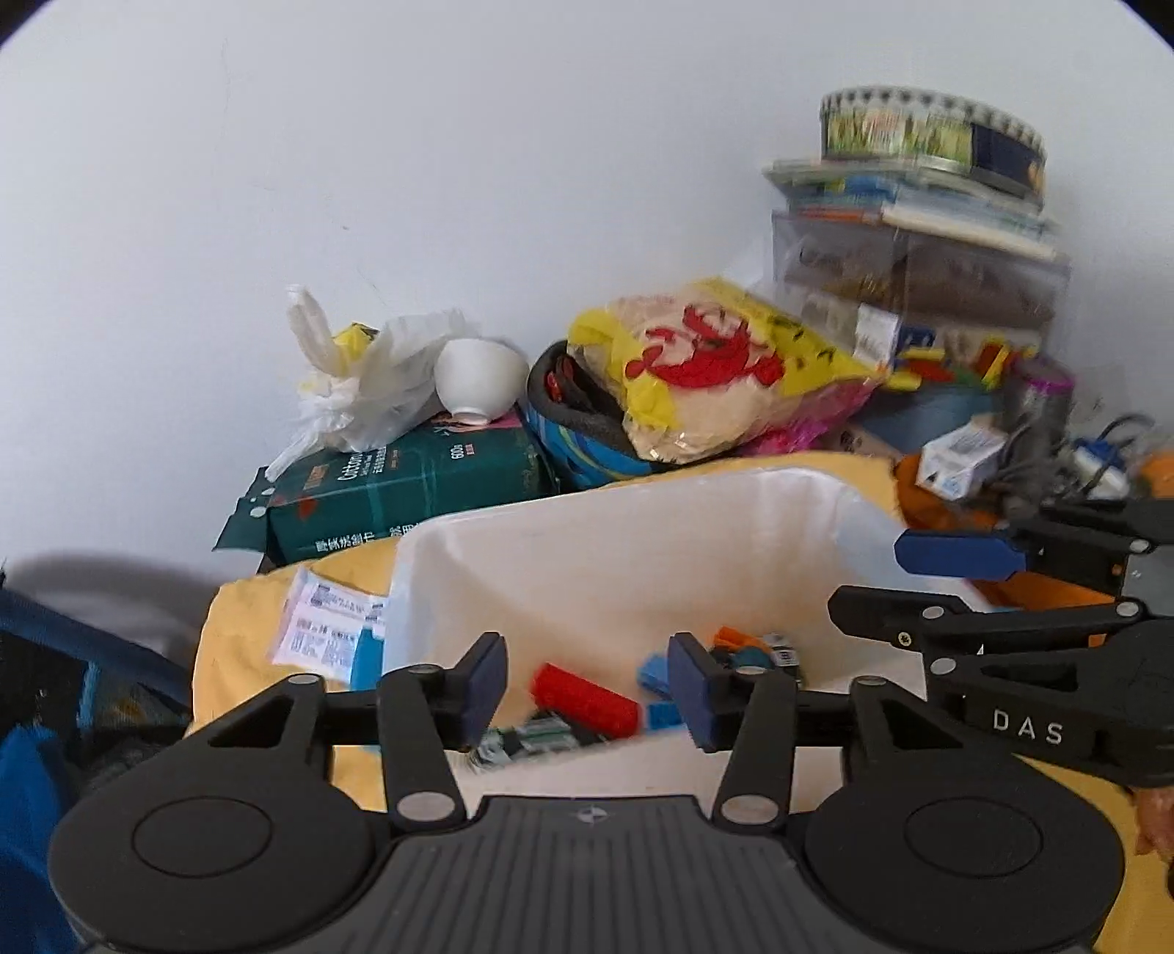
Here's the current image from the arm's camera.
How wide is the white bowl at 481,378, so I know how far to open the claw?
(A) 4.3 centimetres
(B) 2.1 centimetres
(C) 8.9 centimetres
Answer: (C) 8.9 centimetres
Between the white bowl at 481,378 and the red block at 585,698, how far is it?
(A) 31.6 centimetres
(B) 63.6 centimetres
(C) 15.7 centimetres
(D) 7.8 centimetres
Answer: (A) 31.6 centimetres
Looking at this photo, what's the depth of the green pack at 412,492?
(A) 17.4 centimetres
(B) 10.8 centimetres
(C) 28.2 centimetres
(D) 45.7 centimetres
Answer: (D) 45.7 centimetres
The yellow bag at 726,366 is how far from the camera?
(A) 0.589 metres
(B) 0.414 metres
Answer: (B) 0.414 metres
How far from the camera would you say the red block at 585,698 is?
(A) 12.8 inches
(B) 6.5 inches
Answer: (A) 12.8 inches
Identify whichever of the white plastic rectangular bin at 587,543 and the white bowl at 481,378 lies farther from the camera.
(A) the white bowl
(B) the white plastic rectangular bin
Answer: (A) the white bowl
